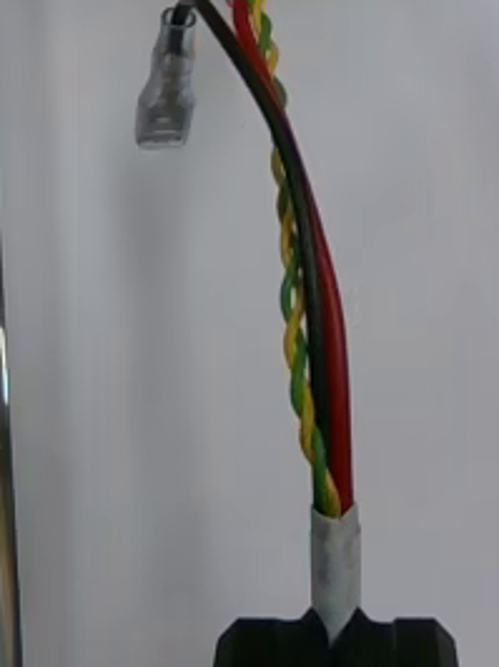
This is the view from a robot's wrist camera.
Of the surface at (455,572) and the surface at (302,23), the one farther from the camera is the surface at (455,572).
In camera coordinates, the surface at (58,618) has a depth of 20 cm.
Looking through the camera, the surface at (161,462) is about 20 cm away.
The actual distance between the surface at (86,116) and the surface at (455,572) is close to 11 cm.
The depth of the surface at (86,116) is 18 cm.
